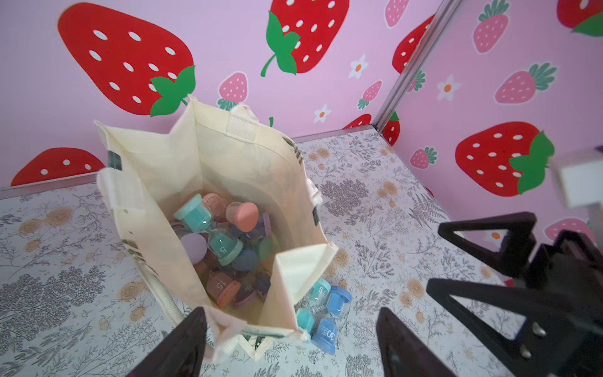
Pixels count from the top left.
[INFO] point [289, 349] depth from viewpoint: 36 centimetres
[INFO] point [289, 193] depth from viewpoint: 32 centimetres
[INFO] point [61, 255] depth from viewpoint: 37 centimetres
[INFO] point [123, 278] depth from viewpoint: 37 centimetres
